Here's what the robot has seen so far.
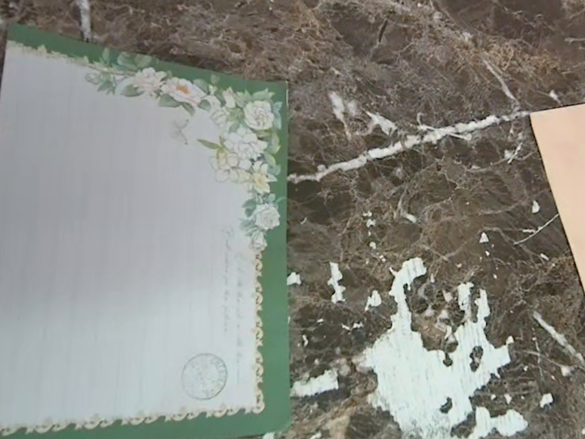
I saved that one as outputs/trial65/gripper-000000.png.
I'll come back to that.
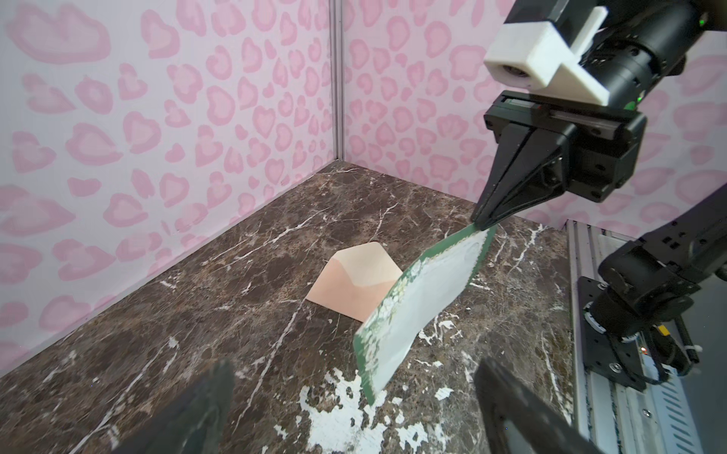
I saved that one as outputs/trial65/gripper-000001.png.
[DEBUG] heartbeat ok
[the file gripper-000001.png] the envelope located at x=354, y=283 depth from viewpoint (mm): 499
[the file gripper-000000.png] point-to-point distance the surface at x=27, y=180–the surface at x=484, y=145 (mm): 251
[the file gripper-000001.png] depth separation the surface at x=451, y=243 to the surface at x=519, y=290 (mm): 292
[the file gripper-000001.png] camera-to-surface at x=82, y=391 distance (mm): 353
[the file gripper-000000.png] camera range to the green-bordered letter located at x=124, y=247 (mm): 252
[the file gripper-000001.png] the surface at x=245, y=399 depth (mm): 349
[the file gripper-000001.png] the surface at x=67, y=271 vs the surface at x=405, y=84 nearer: surface at x=67, y=271
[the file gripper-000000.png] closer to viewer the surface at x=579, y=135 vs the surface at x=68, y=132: surface at x=68, y=132
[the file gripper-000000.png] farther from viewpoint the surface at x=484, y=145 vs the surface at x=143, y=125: surface at x=484, y=145
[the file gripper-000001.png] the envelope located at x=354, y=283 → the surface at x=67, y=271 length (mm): 483
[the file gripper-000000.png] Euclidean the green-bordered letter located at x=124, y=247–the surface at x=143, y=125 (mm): 56
